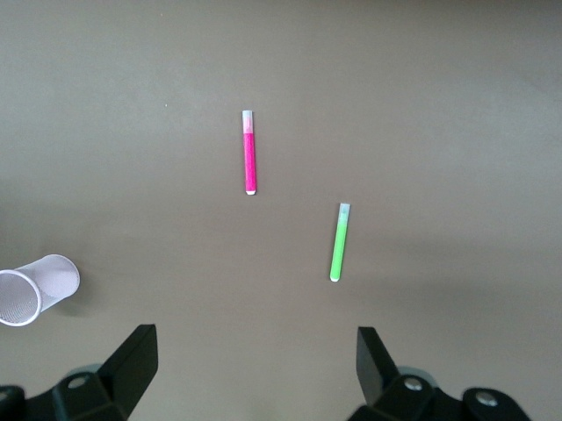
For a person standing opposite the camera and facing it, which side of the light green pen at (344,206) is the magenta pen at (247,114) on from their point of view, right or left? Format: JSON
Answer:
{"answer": "right"}
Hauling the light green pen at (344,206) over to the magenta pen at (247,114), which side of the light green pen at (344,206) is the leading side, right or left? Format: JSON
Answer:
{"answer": "left"}
